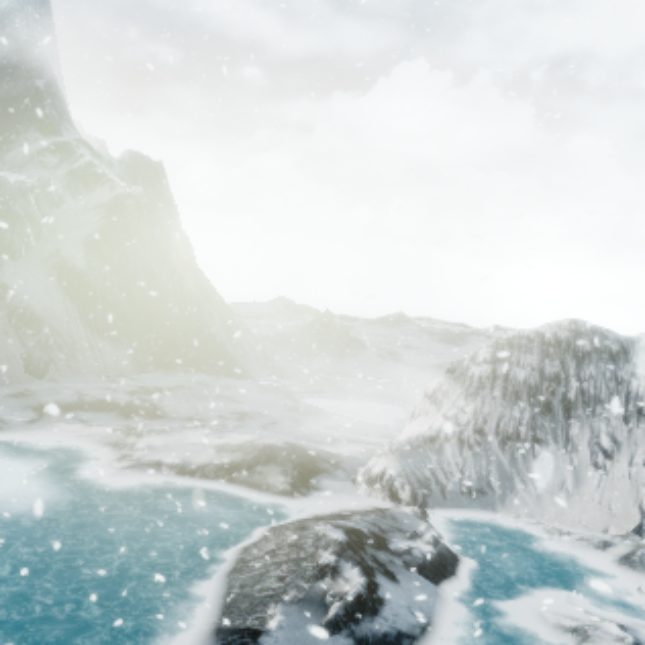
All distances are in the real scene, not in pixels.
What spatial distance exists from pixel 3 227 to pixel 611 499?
101ft

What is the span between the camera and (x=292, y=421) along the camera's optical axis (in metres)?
27.1

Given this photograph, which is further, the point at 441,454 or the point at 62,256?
the point at 62,256

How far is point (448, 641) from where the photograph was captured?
452 inches

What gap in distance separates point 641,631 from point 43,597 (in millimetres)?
10170

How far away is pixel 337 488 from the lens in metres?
18.6

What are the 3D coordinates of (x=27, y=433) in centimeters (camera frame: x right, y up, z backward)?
(-951, -346, -2103)

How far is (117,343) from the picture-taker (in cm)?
3344

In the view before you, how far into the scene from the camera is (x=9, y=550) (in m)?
13.3

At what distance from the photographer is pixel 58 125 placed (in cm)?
4658

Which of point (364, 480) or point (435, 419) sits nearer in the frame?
point (364, 480)

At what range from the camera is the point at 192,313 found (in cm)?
3832

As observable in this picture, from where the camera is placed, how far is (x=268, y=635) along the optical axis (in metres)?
10.3

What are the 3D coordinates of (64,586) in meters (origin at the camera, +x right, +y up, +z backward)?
(-4.62, -4.60, -12.05)

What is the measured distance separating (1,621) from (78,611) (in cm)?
118

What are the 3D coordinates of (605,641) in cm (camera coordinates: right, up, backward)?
(448, -501, -1157)

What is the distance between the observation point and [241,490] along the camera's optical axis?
58.3 ft

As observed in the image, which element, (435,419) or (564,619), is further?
(435,419)

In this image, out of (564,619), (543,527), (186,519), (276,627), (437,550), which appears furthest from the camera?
(543,527)

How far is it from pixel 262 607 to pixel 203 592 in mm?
1564

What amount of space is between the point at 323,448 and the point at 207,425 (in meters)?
4.49

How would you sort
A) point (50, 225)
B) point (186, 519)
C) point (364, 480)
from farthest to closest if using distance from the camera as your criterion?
point (50, 225)
point (364, 480)
point (186, 519)

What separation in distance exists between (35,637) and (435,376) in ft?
122
